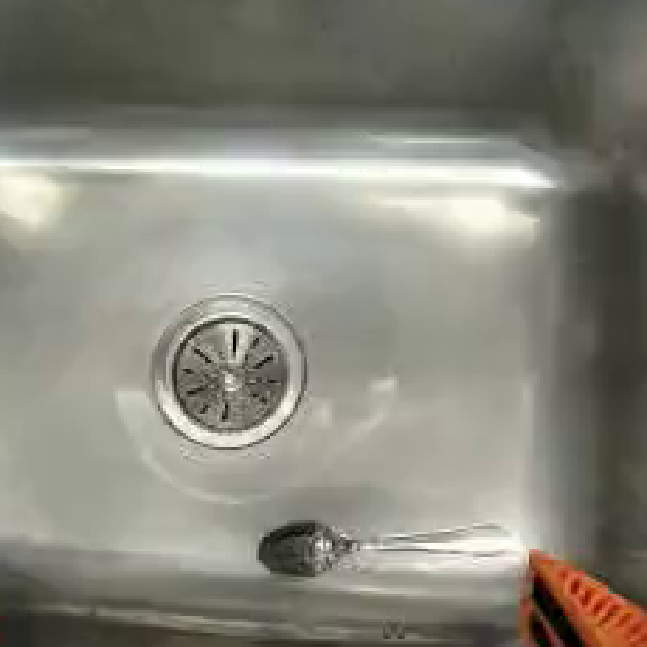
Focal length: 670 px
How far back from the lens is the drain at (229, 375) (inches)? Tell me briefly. The drain at (229, 375) lies at roughly 18.7 inches from the camera.
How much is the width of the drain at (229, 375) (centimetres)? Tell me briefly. The true width of the drain at (229, 375) is 10.6 centimetres.
